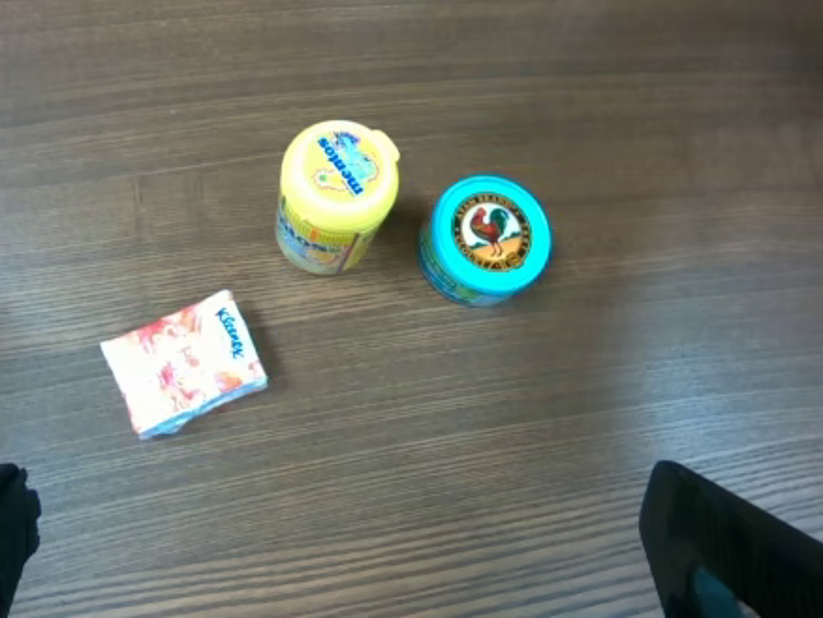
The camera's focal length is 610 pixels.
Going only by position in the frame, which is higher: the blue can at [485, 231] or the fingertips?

The blue can at [485, 231] is higher in the frame.

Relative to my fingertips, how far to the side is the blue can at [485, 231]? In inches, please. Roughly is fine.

3in right.

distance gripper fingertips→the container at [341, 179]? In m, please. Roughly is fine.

My estimate: 0.20m.

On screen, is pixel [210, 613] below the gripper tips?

Yes.

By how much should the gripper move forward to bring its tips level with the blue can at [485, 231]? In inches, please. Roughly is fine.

10in more.

